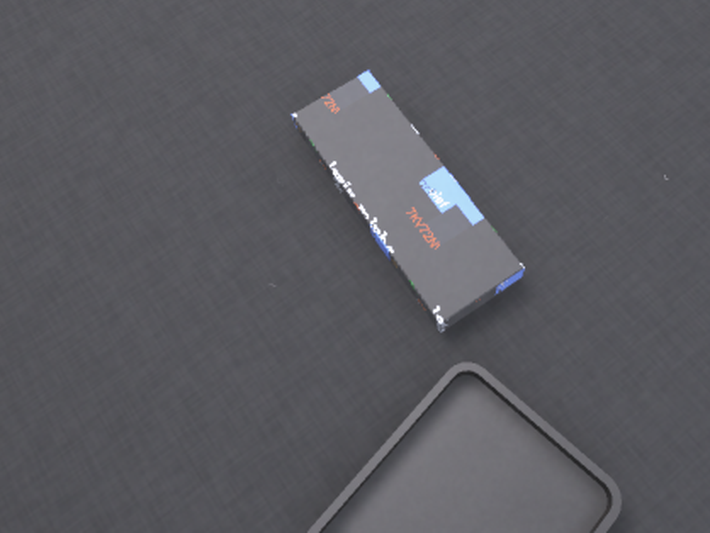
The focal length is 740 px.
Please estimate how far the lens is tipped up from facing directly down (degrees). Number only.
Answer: 20
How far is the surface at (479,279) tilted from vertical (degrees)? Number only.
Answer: 90
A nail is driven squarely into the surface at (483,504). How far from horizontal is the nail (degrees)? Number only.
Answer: 90
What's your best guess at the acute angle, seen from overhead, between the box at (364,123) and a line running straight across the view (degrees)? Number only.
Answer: 58
